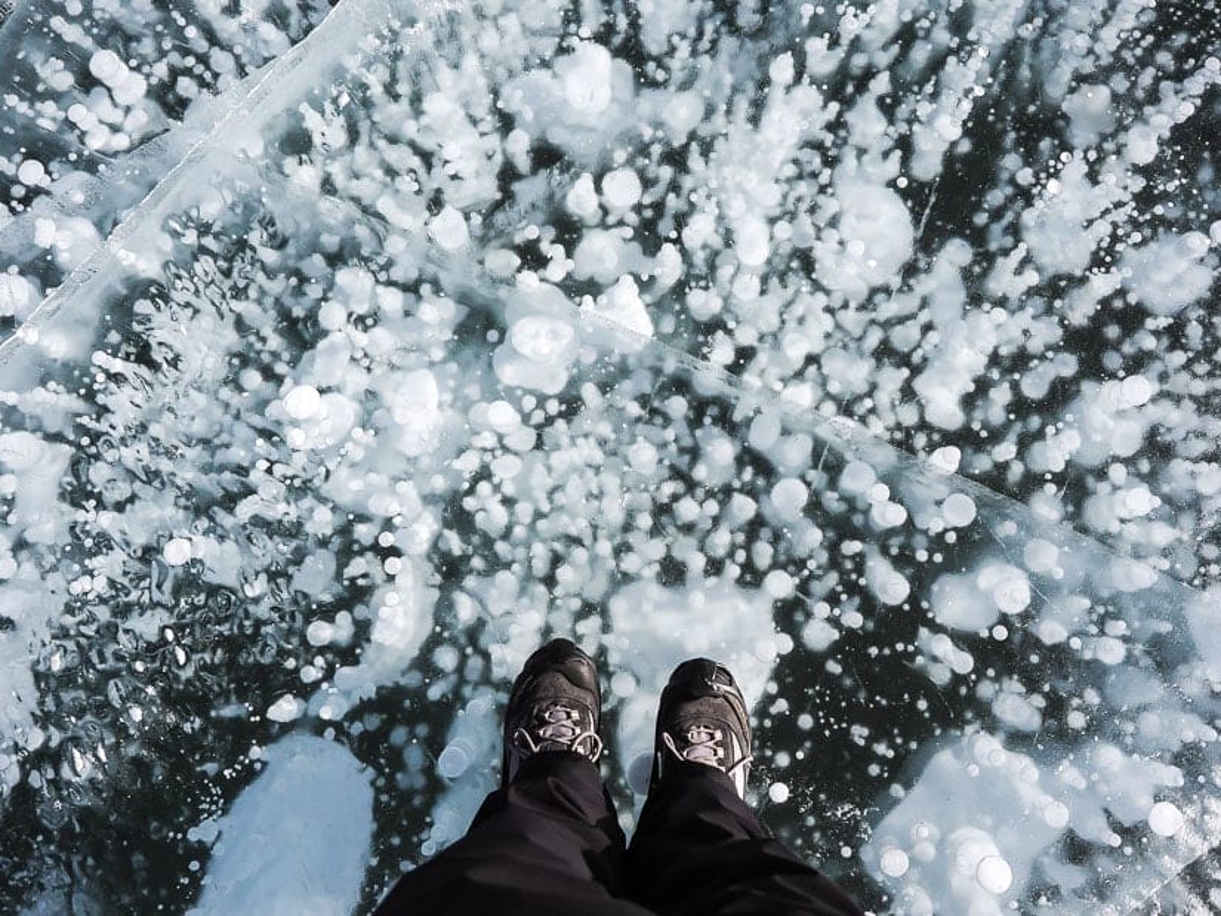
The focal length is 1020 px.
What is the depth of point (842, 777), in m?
1.314
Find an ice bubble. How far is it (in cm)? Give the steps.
Pixel: (1166, 273)
Edge pixels: (1122, 271), (1211, 274)
Apparent size = √((1211 - 1122)² + (274 - 271)²) = 89 px
True size ≈ 12.4 cm
Depth = focal length × true size / apparent size = 1020 × 12.4 / 89 = 142.1 cm
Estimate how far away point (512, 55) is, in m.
1.426
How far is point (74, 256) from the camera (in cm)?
138.0
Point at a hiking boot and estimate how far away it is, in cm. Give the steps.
Pixel: (552, 708)
Edge pixels: (506, 785), (577, 648)
Apparent size = √((577 - 506)² + (785 - 648)²) = 154 px
True size ≈ 19.0 cm
Depth = focal length × true size / apparent size = 1020 × 19.0 / 154 = 125.8 cm
